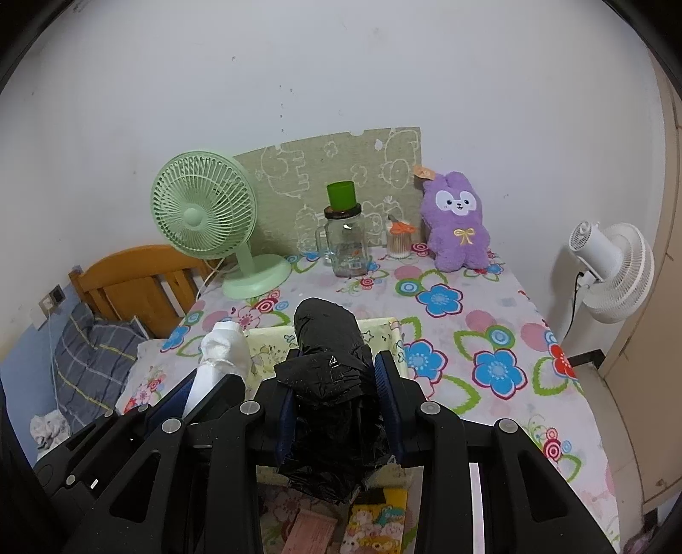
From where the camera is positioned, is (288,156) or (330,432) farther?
(288,156)

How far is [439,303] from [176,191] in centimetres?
49.5

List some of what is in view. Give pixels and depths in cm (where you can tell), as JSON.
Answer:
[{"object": "basket", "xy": [385, 330], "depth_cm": 27.8}, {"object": "floral tablecloth", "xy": [469, 324], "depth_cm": 37.4}, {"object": "white fan", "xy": [610, 272]}, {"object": "purple plush bunny", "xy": [458, 221], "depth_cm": 47.0}, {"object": "black plastic-wrapped roll", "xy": [330, 340], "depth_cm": 11.4}]

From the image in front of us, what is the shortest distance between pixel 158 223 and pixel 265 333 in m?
0.349

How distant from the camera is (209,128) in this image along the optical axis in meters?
0.497

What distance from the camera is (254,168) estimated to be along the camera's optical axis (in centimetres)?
55.9

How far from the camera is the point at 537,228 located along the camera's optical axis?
0.563 metres

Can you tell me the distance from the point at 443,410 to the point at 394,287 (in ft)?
1.381

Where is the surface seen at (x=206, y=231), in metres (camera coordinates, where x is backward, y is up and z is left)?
(-0.412, 0.107, 0.232)

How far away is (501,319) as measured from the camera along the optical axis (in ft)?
1.202

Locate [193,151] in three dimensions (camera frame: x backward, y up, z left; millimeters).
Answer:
(-338, 231, 239)

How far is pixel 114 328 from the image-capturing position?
74.9 centimetres

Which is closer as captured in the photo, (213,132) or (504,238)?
(213,132)

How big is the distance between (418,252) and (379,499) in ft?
1.676

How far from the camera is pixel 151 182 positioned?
1.879 ft

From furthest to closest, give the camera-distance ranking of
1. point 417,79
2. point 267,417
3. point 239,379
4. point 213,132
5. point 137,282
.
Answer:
point 137,282
point 213,132
point 417,79
point 239,379
point 267,417

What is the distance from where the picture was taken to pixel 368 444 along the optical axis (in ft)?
0.297

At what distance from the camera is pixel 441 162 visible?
0.516 metres
